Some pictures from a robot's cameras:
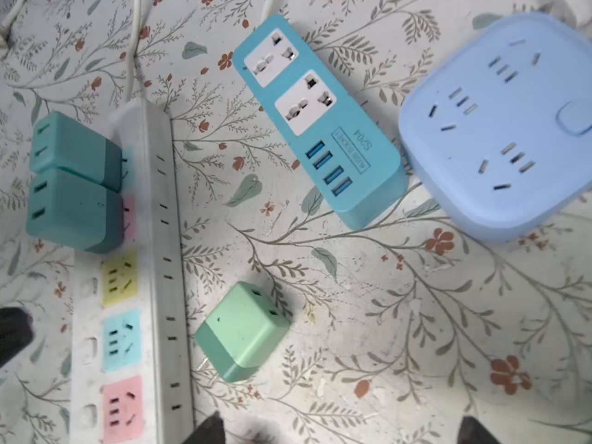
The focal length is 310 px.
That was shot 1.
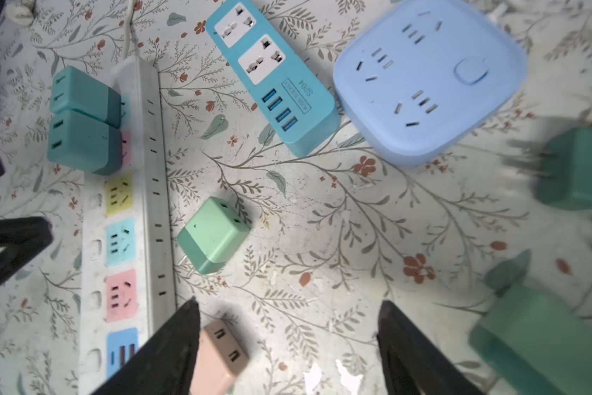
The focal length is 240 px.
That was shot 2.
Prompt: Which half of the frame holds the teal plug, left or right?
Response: left

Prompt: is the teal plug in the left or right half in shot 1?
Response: left

